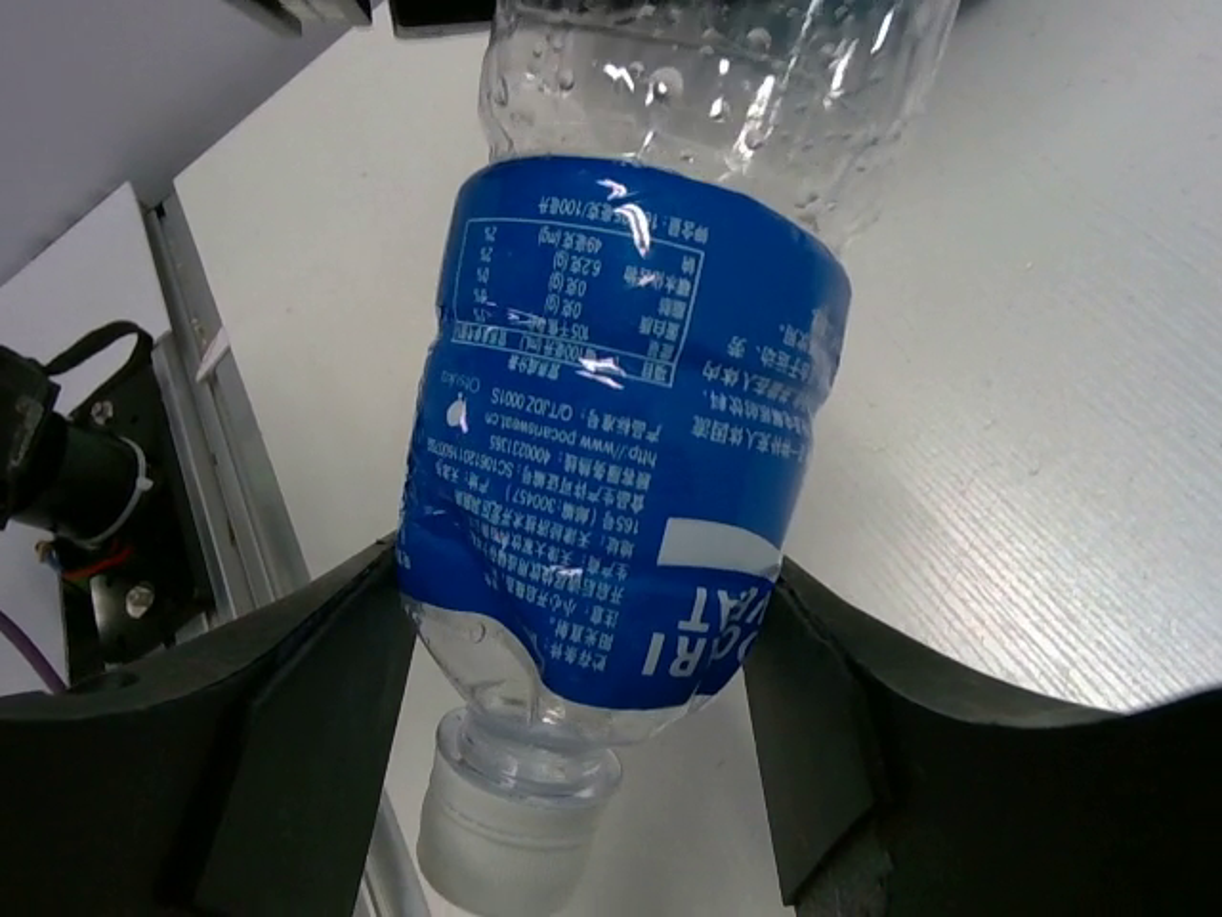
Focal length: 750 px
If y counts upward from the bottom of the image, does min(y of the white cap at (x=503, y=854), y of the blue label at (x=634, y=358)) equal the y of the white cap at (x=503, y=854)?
yes
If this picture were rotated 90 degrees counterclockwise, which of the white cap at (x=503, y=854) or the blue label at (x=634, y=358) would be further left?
the blue label
